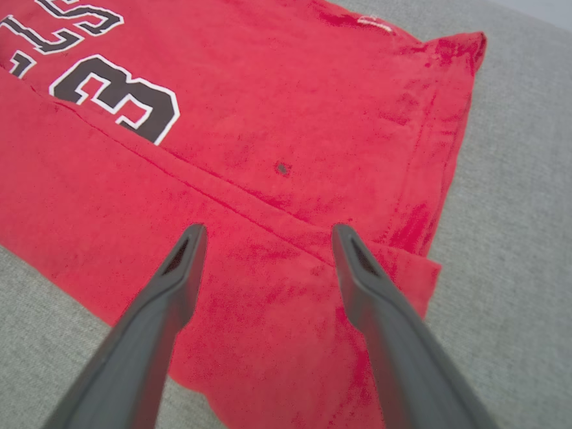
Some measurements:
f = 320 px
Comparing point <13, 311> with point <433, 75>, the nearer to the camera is point <13, 311>.
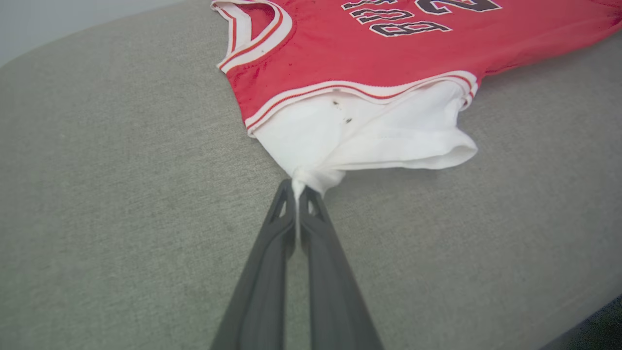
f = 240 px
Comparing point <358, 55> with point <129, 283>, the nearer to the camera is point <129, 283>.
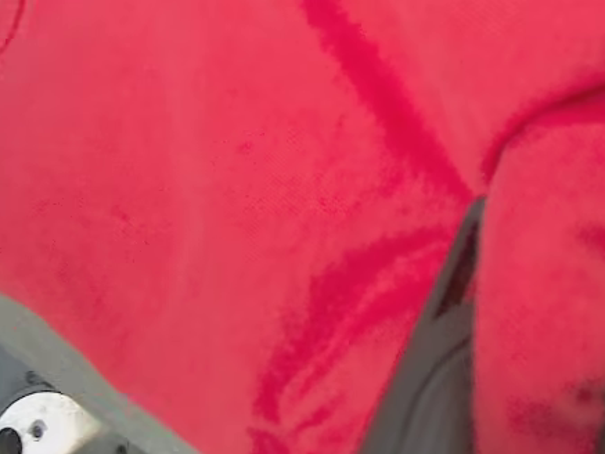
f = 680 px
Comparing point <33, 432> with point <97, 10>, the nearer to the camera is point <97, 10>.
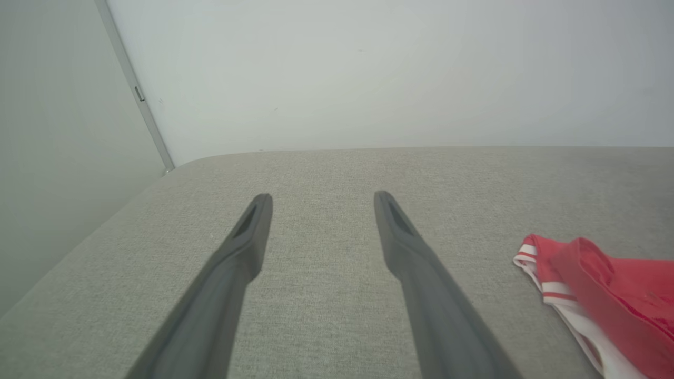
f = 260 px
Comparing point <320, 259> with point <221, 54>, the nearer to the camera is point <320, 259>.
